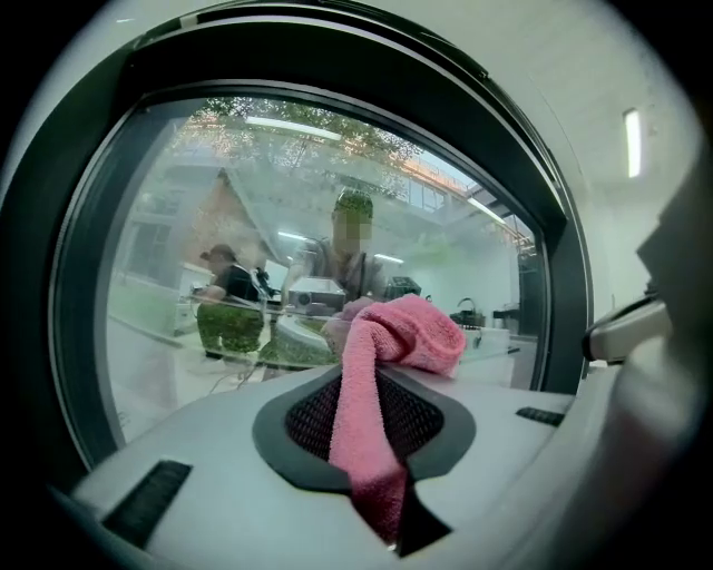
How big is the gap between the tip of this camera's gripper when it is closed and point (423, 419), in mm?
57

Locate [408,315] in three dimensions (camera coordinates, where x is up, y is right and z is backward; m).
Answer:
(-0.021, 0.032, -0.103)

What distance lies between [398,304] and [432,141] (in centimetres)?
26.0

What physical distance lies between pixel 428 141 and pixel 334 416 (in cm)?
33.5

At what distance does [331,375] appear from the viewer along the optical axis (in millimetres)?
84

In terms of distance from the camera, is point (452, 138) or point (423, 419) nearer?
point (423, 419)

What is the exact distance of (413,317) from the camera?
0.103 m

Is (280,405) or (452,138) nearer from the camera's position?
(280,405)

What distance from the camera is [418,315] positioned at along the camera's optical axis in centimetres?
10.3

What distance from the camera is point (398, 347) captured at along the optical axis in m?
0.101

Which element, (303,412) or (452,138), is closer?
(303,412)

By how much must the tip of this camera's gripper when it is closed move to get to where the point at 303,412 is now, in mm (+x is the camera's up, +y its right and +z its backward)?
(-3, -32, 50)

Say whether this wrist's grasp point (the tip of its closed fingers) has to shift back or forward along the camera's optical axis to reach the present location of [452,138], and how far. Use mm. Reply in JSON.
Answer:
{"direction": "forward", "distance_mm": 72}

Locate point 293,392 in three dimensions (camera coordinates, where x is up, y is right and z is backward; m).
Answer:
(-0.050, -0.029, -0.066)

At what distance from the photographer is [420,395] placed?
0.204ft

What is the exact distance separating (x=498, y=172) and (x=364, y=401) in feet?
1.235

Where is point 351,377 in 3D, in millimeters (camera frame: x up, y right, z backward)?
(-53, -4, -85)

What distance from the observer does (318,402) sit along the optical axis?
69mm

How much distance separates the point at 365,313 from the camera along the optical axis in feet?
0.343

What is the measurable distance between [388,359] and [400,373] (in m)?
0.015

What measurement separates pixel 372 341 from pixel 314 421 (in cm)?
5.4

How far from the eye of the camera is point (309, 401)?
0.212 feet

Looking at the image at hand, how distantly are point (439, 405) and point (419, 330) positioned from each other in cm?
5.0

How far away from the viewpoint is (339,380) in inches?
3.36
